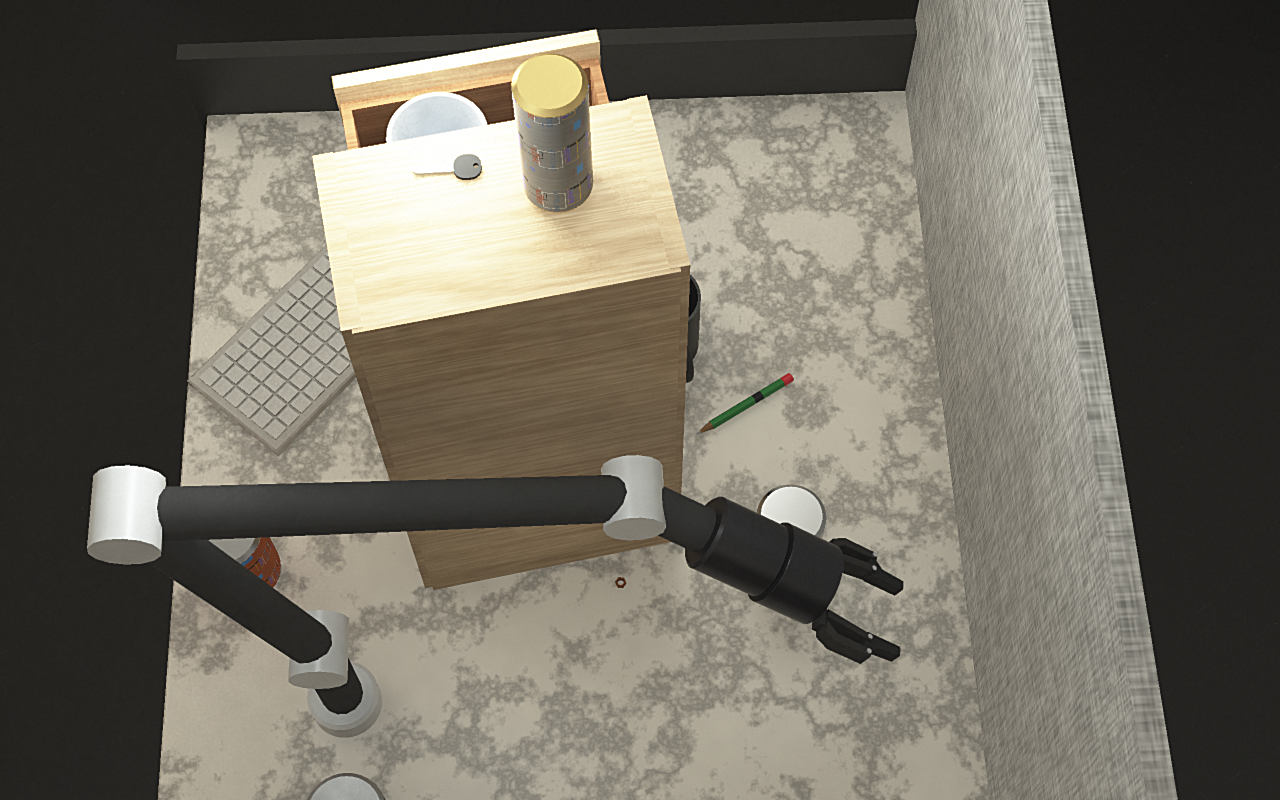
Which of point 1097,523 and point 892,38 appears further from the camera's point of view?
point 892,38

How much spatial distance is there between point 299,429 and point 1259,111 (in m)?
1.734

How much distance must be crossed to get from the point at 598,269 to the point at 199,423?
0.715 m

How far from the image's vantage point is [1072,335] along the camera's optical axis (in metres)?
1.374

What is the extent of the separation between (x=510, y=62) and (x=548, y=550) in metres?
0.538

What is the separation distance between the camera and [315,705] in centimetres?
176.6

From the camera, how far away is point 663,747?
1.782 m

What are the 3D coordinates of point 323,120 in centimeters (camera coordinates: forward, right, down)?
(209.1, -35.6, -31.4)

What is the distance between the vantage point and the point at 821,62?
204.8 centimetres

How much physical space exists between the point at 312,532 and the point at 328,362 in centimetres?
56.0

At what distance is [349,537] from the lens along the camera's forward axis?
187.6 centimetres

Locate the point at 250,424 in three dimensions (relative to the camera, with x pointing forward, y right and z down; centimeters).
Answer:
(191.5, -40.1, 2.5)

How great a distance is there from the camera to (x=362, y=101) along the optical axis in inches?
58.34

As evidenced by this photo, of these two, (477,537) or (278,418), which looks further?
(278,418)

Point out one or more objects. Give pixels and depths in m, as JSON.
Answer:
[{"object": "can", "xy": [553, 131], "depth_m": 1.289}]

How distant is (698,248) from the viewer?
79.42 inches

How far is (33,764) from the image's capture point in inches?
97.97

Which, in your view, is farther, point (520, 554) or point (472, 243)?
point (520, 554)
